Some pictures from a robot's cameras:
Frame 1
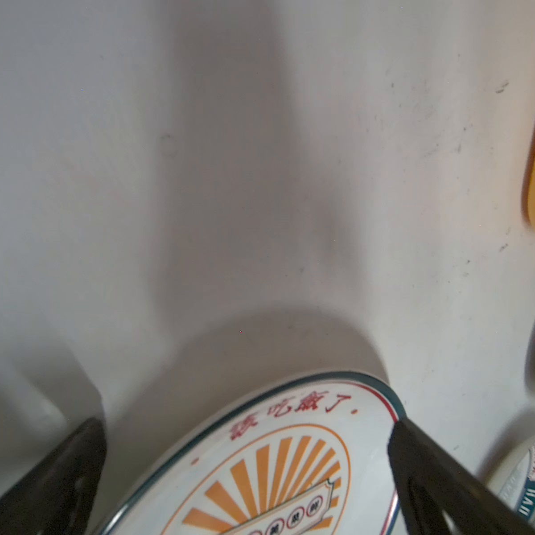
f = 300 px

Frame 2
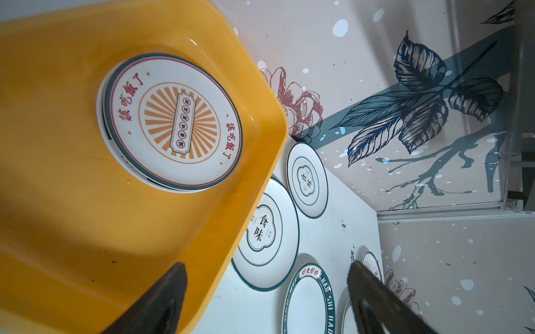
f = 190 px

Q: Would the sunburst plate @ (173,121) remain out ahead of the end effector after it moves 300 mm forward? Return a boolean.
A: False
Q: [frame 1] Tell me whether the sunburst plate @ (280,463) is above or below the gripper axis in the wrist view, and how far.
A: Down: 38 mm.
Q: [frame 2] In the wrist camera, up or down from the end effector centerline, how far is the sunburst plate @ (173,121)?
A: Up: 20 mm.
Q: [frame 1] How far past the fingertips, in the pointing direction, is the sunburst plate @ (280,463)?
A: Roughly 15 mm.
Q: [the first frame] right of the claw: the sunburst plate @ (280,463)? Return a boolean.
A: True
